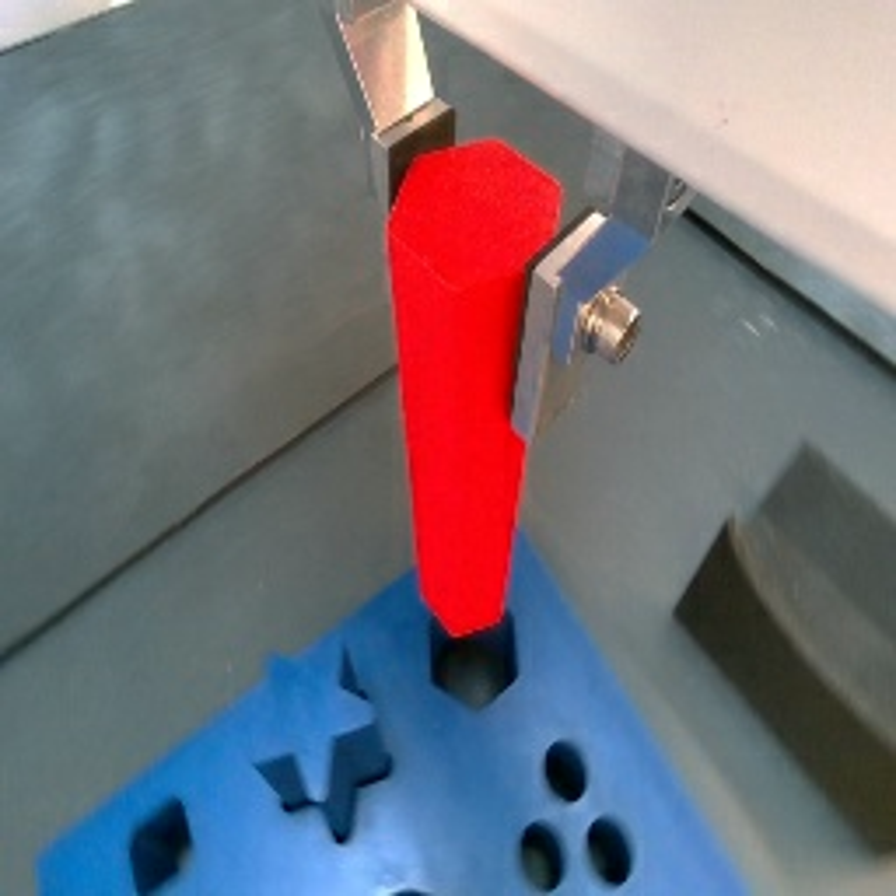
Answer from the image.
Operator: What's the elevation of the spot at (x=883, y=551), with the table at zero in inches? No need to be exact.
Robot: around 1 in
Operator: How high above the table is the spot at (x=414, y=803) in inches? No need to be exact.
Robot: around 2 in
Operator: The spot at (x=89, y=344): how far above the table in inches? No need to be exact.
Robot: around 3 in
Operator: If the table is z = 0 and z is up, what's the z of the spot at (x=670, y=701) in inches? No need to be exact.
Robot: around 0 in
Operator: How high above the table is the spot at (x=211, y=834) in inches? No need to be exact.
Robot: around 2 in
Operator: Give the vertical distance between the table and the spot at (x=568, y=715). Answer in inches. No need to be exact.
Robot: around 2 in
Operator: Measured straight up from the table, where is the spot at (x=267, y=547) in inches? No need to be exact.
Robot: around 0 in
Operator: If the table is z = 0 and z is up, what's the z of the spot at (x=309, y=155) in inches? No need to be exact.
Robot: around 4 in
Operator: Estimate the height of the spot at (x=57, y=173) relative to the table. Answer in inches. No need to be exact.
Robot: around 5 in
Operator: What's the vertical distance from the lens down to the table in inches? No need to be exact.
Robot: around 11 in
